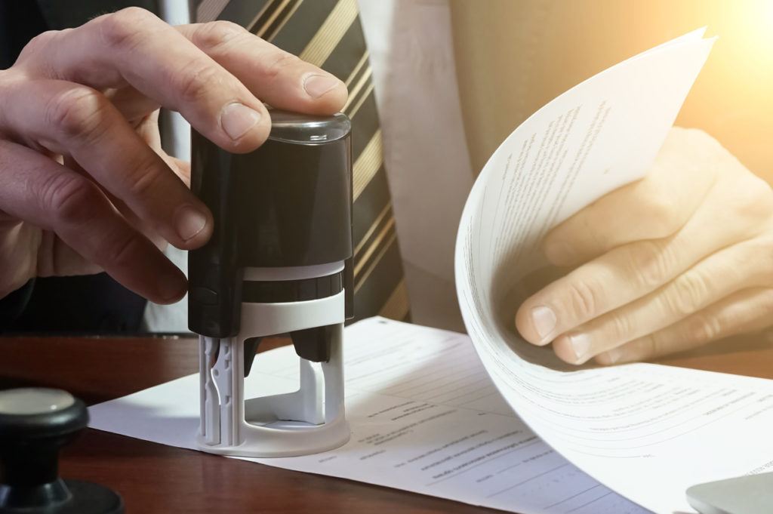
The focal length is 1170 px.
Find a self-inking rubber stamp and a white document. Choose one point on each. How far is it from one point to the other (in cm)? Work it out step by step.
Self-inking rubber stamp: pixel (275, 284), depth ≈ 30.1 cm
White document: pixel (398, 426), depth ≈ 33.3 cm
Difference in the image plane ≈ 5.2 cm
Depth difference = 33.3 − 30.1 = 3.2 cm
Distance = √(difference in the image plane² + depth difference²) = √(5.2² + 3.2²) = 6.1 cm
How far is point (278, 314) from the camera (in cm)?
30.1
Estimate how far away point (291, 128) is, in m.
0.292
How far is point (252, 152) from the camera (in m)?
0.288
